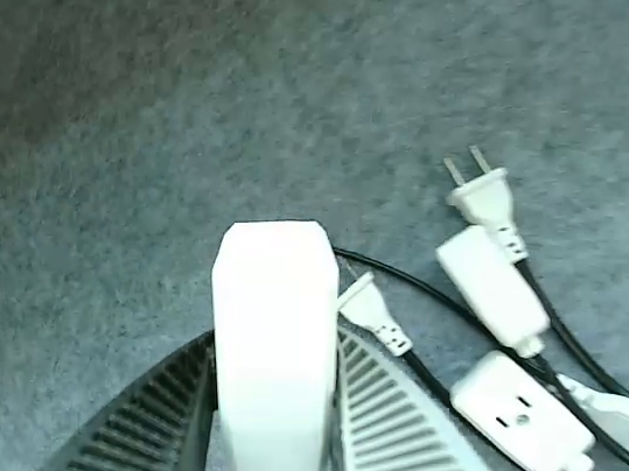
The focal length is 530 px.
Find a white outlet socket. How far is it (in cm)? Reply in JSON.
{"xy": [273, 292], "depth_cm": 10.7}
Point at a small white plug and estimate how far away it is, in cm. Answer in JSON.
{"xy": [372, 310], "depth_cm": 23.6}
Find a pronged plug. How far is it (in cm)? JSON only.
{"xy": [479, 190], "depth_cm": 21.7}
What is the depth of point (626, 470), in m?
0.22
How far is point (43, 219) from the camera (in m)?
0.30
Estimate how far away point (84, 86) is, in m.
0.29
